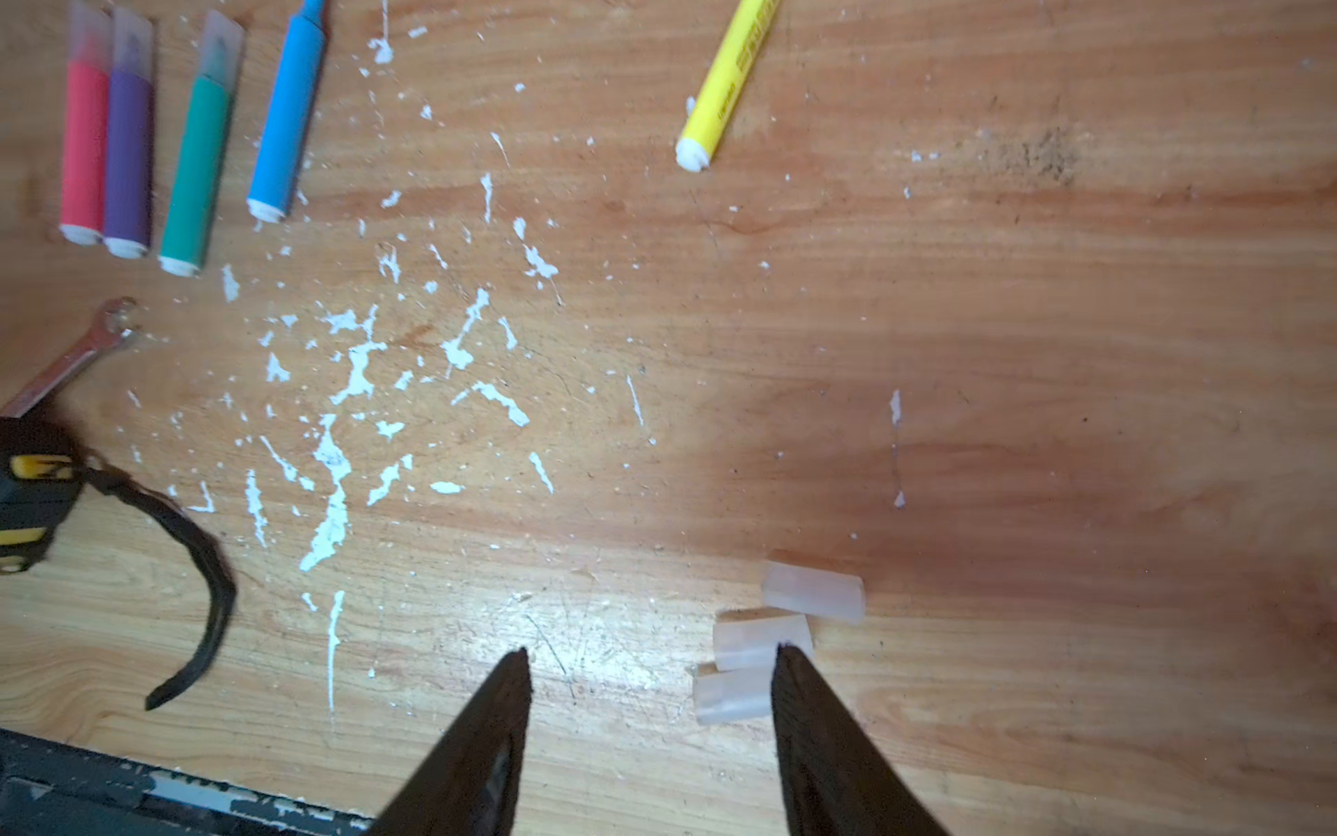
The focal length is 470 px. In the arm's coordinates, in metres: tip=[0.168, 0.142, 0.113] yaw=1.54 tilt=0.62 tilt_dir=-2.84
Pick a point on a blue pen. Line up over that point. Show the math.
Blue pen: pixel (285, 116)
Spot straight below the gripper: (703, 567)
Offset right in the image ≈ -0.207 m
Offset up in the image ≈ 0.205 m
Image right, in the arm's axes = (cos(yaw), sin(yaw)) = (cos(1.54), sin(1.54)) = (0.031, 1.000)
Image up, in the arm's axes = (-sin(yaw), cos(yaw)) = (-1.000, 0.031)
Move = offset right × image right + offset up × image up = -0.207 × (0.031, 1.000) + 0.205 × (-1.000, 0.031) = (-0.211, -0.201) m
Target = tip + move = (0.168, 0.142) + (-0.211, -0.201) = (-0.043, -0.059) m
Distance to move = √((-0.211)² + (-0.201)²) = 0.291 m
Lined up before moving (within 0.02 m)? 0.291 ≥ 0.02, so no
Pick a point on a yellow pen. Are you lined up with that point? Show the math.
Yellow pen: pixel (728, 79)
Spot straight below the gripper: (703, 567)
Offset right in the image ≈ 0.015 m
Offset up in the image ≈ 0.187 m
Image right, in the arm's axes = (cos(yaw), sin(yaw)) = (cos(1.54), sin(1.54)) = (0.031, 1.000)
Image up, in the arm's axes = (-sin(yaw), cos(yaw)) = (-1.000, 0.031)
Move = offset right × image right + offset up × image up = 0.015 × (0.031, 1.000) + 0.187 × (-1.000, 0.031) = (-0.187, 0.021) m
Target = tip + move = (0.168, 0.142) + (-0.187, 0.021) = (-0.019, 0.163) m
Distance to move = √((-0.187)² + 0.021²) = 0.188 m
Lined up (within 0.02 m)? 0.188 ≥ 0.02, so no
